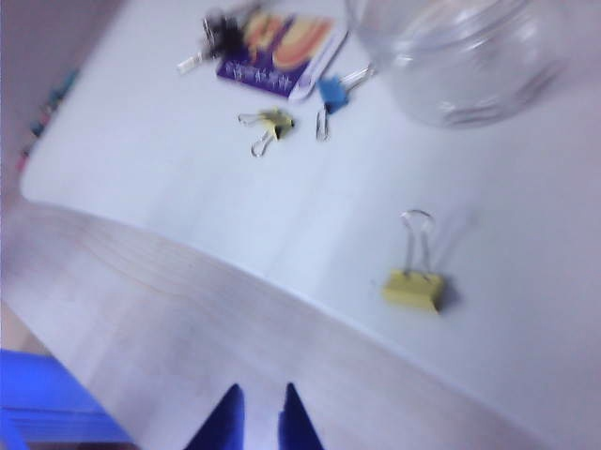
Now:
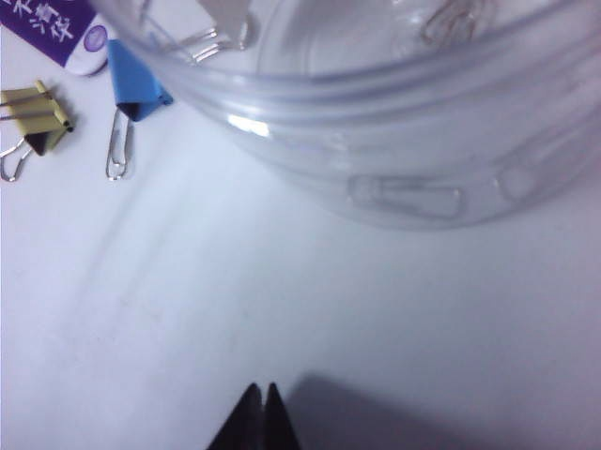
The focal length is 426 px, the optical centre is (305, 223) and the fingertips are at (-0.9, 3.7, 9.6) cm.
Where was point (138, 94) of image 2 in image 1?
[333, 98]
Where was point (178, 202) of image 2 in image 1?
[356, 144]
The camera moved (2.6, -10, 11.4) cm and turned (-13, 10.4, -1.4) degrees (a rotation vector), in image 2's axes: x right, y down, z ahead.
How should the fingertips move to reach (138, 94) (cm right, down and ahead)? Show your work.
In image 1: (333, 98)
Lens distortion: small
Without the rotation = (333, 98) rotated by (13, -10.4, 1.4) degrees = (259, -18)
Disparity in x = 259 - 138 = 121 px
Pixels from centre = 259 - 305 = -46 px
Depth = (focal length * move right - pixels from centre * move ahead) / disparity = (426 * 2.6 - (-46) * 11.4) / 121 = (1107.6 - (-524.4)) / 121 = 1632 / 121 = 13.5 cm
Right of the camera = (x - centre x) * depth / focal length = (138 - 305) * 13.5 / 426 = -5.3 cm
Down from the camera = (y - centre y) * depth / focal length = (94 - 223) * 13.5 / 426 = -4.1 cm
From the fingertips = (right, down, depth) - fingertips = (-5.3, -4.1, 13.5) - (-0.9, 3.7, 9.6) = (-4.4, -7.8, 3.9) cm
Between the fingers? no
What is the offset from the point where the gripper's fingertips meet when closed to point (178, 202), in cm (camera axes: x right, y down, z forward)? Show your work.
In image 1: (356, 144)
Lens distortion: small
Without the rotation = (356, 144) rotated by (13, -10.4, 1.4) degrees = (282, 39)
Disparity in y = 39 - 202 = -163 px
Pixels from centre = 39 - 223 = -184 px
Depth = (focal length * move down - pixels from centre * move ahead) / disparity = (426 * (-10) - (-184) * 11.4) / (-163) = (-4260 - (-2097.6)) / (-163) = -2162.4 / (-163) = 13.3 cm
Right of the camera = (x - centre x) * depth / focal length = (178 - 305) * 13.3 / 426 = -4.0 cm
Down from the camera = (y - centre y) * depth / focal length = (202 - 223) * 13.3 / 426 = -0.7 cm
From the fingertips = (right, down, depth) - fingertips = (-4.0, -0.7, 13.3) - (-0.9, 3.7, 9.6) = (-3.1, -4.4, 3.7) cm
Between the fingers? no
